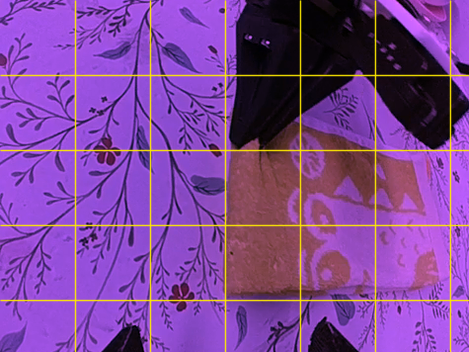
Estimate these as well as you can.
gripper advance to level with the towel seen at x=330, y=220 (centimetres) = 11.0
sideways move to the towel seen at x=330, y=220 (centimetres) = right: 6.8
